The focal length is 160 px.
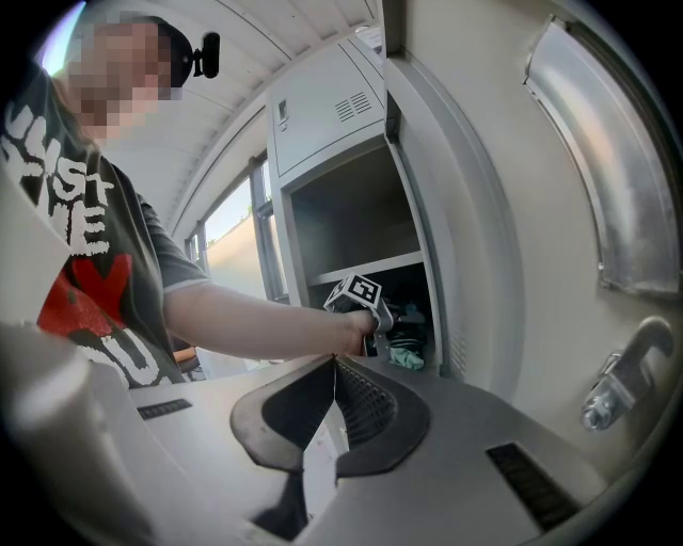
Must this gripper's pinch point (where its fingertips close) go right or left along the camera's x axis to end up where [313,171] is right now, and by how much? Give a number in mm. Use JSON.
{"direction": "left", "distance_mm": 51}

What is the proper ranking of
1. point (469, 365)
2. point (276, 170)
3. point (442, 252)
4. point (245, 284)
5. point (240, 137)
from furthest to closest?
point (245, 284) → point (240, 137) → point (276, 170) → point (442, 252) → point (469, 365)

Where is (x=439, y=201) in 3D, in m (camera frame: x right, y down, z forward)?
(0.103, -0.075, 0.147)

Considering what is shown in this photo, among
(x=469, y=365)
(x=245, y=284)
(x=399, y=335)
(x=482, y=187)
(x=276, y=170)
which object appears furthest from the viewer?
(x=245, y=284)

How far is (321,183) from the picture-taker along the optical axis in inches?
13.21

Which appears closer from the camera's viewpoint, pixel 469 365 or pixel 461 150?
pixel 461 150

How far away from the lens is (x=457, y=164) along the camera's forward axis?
0.285 ft

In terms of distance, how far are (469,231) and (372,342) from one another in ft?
0.679

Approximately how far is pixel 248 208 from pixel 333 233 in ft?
5.011

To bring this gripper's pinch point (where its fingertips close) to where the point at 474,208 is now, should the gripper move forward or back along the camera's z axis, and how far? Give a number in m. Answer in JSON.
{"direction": "back", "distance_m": 0.021}

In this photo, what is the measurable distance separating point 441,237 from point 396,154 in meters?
0.159

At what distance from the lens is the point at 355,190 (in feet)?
1.353

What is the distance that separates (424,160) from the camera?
0.478 ft

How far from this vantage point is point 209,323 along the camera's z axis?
0.575 feet

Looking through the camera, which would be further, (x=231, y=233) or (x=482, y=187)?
(x=231, y=233)

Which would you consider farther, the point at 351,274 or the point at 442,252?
the point at 351,274

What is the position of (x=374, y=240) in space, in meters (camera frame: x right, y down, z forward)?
(0.137, -0.135, 0.670)

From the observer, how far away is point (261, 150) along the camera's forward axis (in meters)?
1.358

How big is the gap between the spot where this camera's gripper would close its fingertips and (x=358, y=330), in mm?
148

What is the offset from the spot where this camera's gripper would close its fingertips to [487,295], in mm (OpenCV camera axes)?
(109, -36, -17)

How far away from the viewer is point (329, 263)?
44.3 centimetres

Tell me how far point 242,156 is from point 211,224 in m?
1.215

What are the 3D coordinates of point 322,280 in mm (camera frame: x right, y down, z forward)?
(-42, 20, 355)

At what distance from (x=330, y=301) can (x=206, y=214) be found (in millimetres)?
2892

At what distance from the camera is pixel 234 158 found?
1298mm

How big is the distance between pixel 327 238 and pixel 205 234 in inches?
109.17

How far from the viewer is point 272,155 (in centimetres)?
33.8
